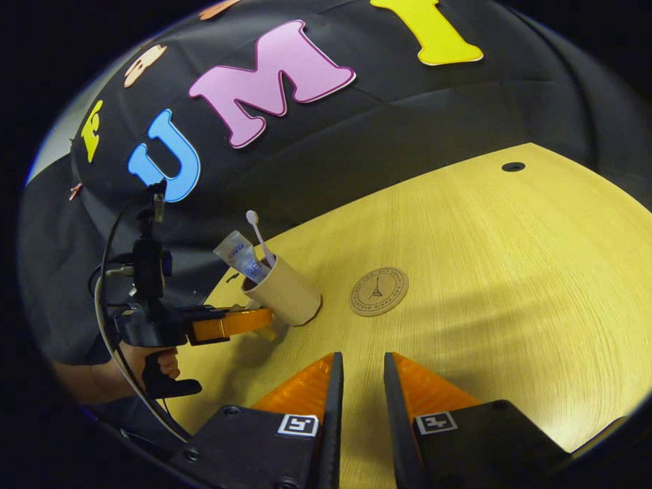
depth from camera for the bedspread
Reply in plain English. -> This photo doesn't show any bedspread.
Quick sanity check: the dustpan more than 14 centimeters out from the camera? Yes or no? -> I can't see the dustpan here.
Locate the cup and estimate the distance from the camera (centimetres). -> 284,294, 30.5 centimeters
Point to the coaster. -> 379,292
